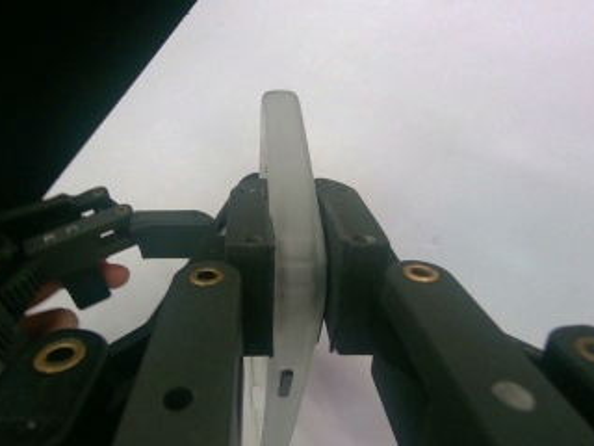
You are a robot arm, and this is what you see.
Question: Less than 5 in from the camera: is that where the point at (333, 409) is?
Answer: nope

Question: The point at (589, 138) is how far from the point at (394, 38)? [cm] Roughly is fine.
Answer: I'd say 15 cm.

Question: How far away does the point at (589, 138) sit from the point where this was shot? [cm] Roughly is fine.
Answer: It's roughly 22 cm from the lens.

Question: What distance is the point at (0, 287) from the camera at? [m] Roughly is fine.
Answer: About 0.15 m.

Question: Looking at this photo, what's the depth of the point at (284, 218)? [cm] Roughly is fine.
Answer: That's 10 cm.

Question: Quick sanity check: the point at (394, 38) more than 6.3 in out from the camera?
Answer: yep

